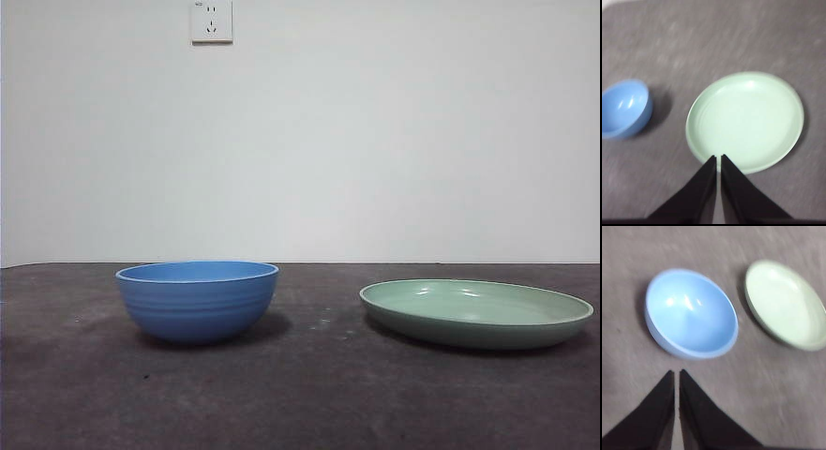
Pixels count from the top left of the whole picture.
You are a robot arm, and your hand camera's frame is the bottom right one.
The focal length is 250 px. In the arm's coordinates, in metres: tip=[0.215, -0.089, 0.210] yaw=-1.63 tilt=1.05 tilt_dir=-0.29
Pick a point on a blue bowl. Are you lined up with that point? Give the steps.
Blue bowl: pixel (691, 313)
Going straight down, the gripper lands at: (609, 448)
Gap right in the image ≈ 0.091 m
Gap up in the image ≈ 0.189 m
Image right, in the arm's axes = (cos(yaw), sin(yaw)) = (cos(-1.63), sin(-1.63)) = (-0.059, -0.998)
Image up, in the arm's axes = (-sin(yaw), cos(yaw)) = (0.998, -0.059)
Move = gap right × image right + gap up × image up = 0.091 × (-0.059, -0.998) + 0.189 × (0.998, -0.059) = (0.183, -0.102) m
New position = tip + move = (0.215, -0.089) + (0.183, -0.102) = (0.398, -0.191) m
Length of the move = √(0.183² + (-0.102)²) = 0.210 m
Lined up (within 0.02 m)? 0.210 ≥ 0.02, so no
